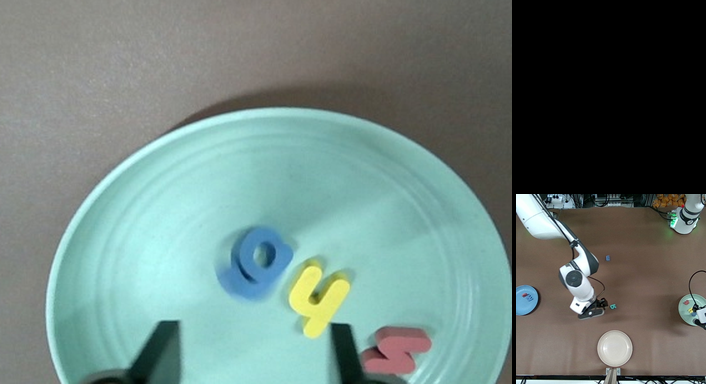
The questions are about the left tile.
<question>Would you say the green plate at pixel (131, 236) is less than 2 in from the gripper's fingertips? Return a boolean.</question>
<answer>False</answer>
